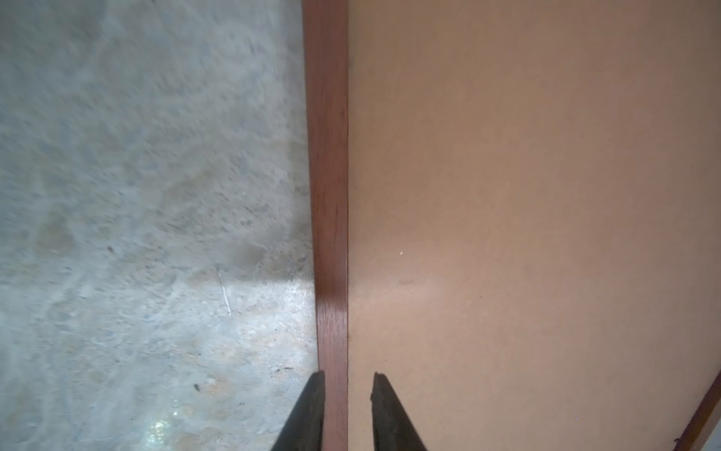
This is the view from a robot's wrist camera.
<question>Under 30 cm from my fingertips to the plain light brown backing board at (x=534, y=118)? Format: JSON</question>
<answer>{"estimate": true}</answer>
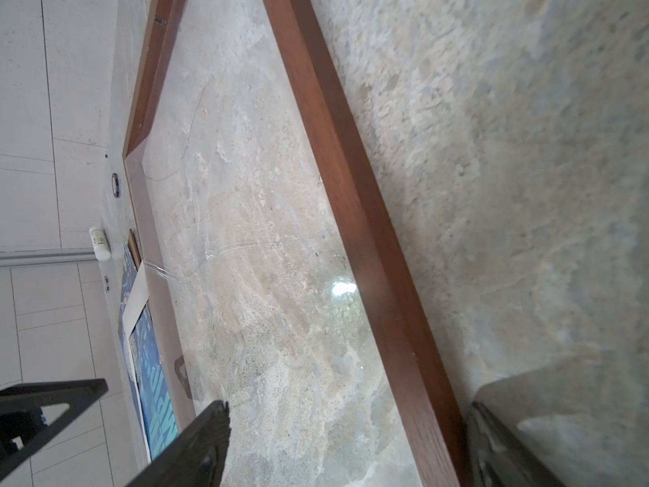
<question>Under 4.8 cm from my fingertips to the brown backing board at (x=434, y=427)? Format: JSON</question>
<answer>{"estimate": true}</answer>
